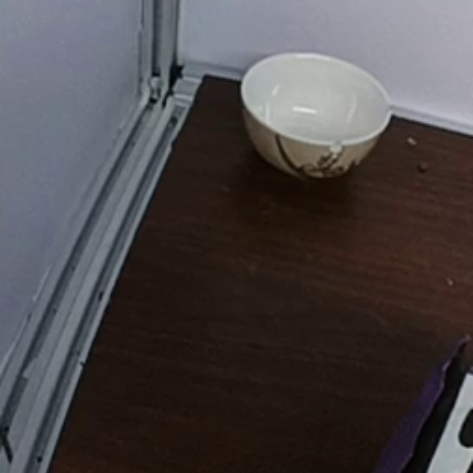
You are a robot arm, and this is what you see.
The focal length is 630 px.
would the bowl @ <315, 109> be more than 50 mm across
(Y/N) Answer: Y.
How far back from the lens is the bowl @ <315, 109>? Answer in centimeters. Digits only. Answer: 51.5
